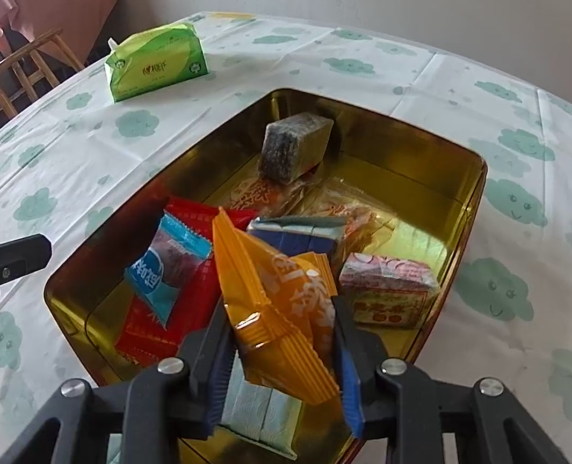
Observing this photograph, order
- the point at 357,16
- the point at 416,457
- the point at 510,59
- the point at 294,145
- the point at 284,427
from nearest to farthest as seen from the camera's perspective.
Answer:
the point at 416,457 < the point at 284,427 < the point at 294,145 < the point at 510,59 < the point at 357,16

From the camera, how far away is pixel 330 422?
0.15 metres

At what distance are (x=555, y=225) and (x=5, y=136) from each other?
2.368ft

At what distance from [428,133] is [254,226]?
13.3 centimetres

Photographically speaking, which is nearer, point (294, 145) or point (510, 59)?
point (294, 145)

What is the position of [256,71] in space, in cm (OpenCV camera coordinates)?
(-3.6, -20.1, 37.8)

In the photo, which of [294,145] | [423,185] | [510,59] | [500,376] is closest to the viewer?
[500,376]

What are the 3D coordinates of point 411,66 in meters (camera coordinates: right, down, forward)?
(0.167, -0.216, 0.372)

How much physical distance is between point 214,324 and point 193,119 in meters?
0.28

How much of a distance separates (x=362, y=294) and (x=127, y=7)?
240.9 centimetres

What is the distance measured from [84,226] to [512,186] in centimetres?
36.4

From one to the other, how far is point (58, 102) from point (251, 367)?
54.7cm

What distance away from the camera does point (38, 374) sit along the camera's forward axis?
0.16 meters

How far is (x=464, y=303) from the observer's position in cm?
17.9

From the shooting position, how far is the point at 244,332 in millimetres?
94

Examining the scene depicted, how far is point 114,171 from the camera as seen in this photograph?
281 mm

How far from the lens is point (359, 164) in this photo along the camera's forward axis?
253mm

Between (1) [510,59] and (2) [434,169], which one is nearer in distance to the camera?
(2) [434,169]

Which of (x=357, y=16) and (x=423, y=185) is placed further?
(x=357, y=16)

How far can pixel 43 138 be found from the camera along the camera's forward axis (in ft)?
1.15

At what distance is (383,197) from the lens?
0.768ft

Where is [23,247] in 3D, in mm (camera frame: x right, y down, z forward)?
(-125, 9, 121)

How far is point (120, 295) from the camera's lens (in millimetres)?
195
